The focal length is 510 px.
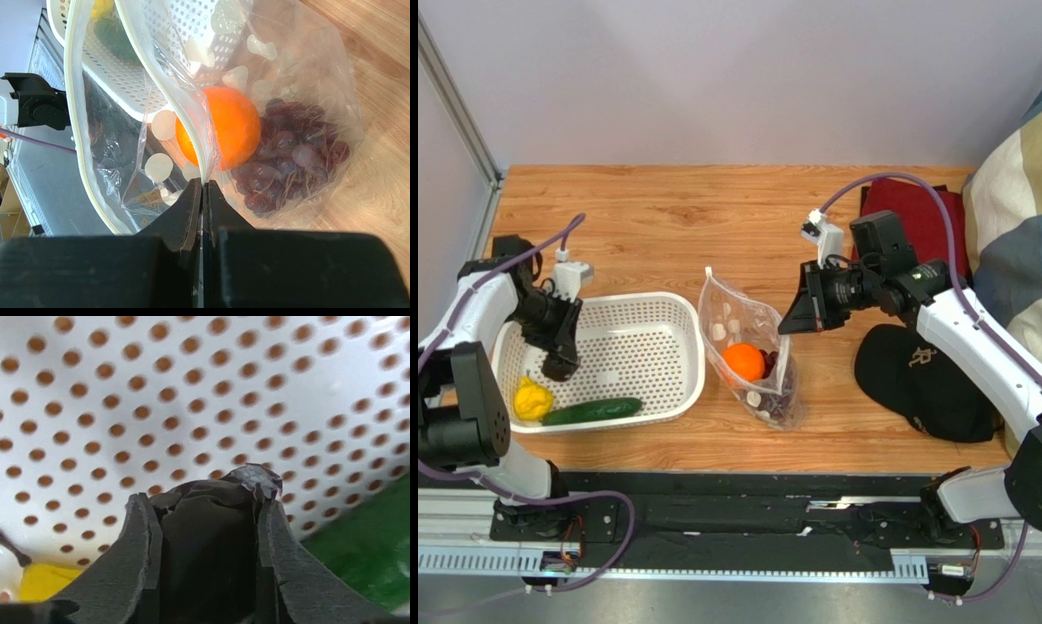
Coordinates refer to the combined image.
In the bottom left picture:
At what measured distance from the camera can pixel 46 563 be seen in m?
0.22

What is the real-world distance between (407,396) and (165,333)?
10.4cm

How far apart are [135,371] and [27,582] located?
9.7 centimetres

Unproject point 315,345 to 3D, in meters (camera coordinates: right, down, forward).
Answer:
(0.041, -0.047, 0.186)

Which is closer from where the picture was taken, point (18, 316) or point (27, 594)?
point (18, 316)

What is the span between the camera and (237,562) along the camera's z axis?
125 millimetres

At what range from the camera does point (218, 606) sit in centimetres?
12.2

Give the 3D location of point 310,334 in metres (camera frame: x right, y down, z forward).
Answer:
(0.039, -0.050, 0.184)

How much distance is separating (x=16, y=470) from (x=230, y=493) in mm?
101

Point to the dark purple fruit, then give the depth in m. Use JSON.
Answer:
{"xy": [212, 556], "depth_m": 0.124}

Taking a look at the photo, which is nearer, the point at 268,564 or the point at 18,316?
the point at 268,564

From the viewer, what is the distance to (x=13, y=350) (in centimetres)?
16.7

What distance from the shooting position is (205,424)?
0.650 feet

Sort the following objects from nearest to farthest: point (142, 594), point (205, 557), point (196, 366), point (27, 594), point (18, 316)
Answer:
point (142, 594) < point (205, 557) < point (18, 316) < point (196, 366) < point (27, 594)

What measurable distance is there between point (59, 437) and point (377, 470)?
0.450 ft

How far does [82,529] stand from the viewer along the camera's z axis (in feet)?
0.70

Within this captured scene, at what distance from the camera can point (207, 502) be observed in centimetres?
13.0

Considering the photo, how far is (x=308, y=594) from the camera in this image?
0.270ft
